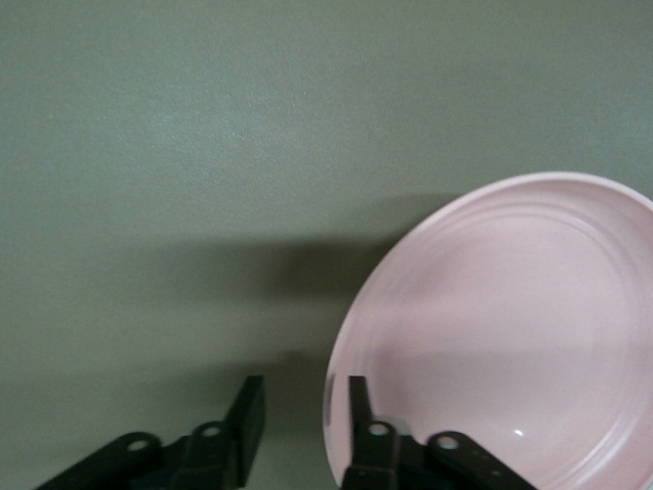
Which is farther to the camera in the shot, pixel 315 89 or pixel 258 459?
pixel 258 459

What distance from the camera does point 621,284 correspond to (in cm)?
20.7

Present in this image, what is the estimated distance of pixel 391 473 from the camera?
0.091 meters

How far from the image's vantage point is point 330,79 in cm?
18.6

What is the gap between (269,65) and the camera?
7.17 inches

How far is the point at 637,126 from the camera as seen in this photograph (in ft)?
0.682

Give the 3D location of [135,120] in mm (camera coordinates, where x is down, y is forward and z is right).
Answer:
(-58, 178, -88)

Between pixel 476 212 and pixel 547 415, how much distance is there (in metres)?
0.126

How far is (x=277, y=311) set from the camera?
19.8 cm

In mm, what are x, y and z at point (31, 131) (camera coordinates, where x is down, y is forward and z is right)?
(-52, 174, -133)

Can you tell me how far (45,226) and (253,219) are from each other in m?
0.094

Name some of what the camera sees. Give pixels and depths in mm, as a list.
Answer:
- pink plate (510,337): 210 mm

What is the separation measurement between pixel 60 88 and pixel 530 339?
10.20 inches

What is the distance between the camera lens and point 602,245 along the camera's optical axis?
201mm

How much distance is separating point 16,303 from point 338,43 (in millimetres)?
193

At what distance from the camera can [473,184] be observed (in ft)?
0.661

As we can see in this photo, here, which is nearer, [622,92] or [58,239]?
[58,239]
